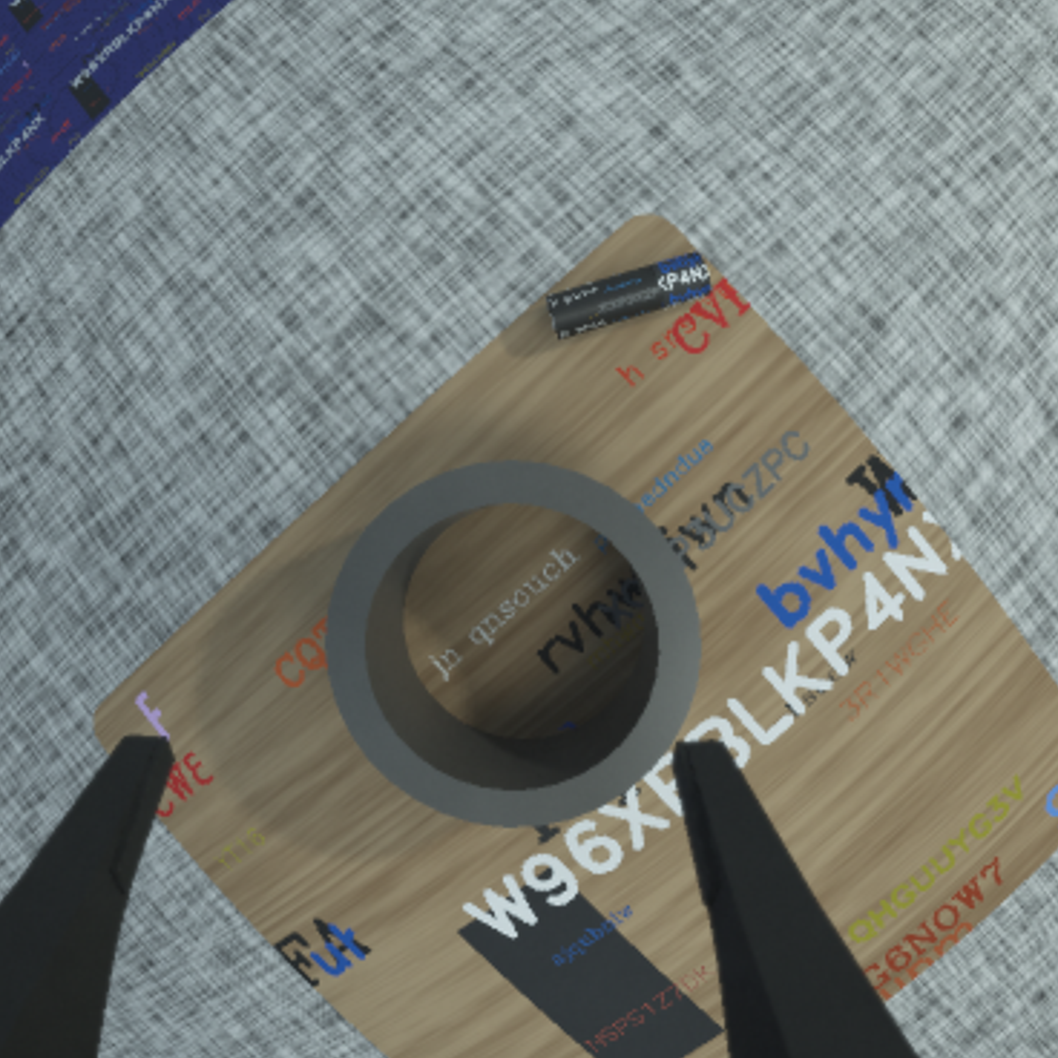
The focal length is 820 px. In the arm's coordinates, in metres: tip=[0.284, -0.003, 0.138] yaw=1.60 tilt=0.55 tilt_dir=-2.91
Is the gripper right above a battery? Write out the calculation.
Battery: at (628, 294)
Where the gripper would land: (502, 623)
Error right in the image ≈ 0.041 m
Error up in the image ≈ 0.100 m
Image right, in the arm's axes = (cos(yaw), sin(yaw)) = (cos(1.60), sin(1.60)) = (-0.029, 1.000)
Image up, in the arm's axes = (-sin(yaw), cos(yaw)) = (-1.000, -0.029)
Move = error right × image right + error up × image up = 0.041 × (-0.029, 1.000) + 0.100 × (-1.000, -0.029) = (-0.101, 0.038) m
Target = tip + move = (0.284, -0.003) + (-0.101, 0.038) = (0.183, 0.035) m
Length of the move = √((-0.101)² + 0.038²) = 0.108 m
Lined up (within 0.02 m)? 0.108 ≥ 0.02, so no
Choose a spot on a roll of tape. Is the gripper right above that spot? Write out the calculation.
Roll of tape: at (458, 748)
Where the gripper would land: (502, 623)
Error right in the image ≈ -0.010 m
Error up in the image ≈ -0.034 m
Image right, in the arm's axes = (cos(yaw), sin(yaw)) = (cos(1.60), sin(1.60)) = (-0.029, 1.000)
Image up, in the arm's axes = (-sin(yaw), cos(yaw)) = (-1.000, -0.029)
Move = error right × image right + error up × image up = -0.010 × (-0.029, 1.000) + (-0.034) × (-1.000, -0.029) = (0.034, -0.009) m
Target = tip + move = (0.284, -0.003) + (0.034, -0.009) = (0.318, -0.012) m
Length of the move = √(0.034² + (-0.009)²) = 0.035 m
Lined up (within 0.02 m)? 0.035 ≥ 0.02, so no
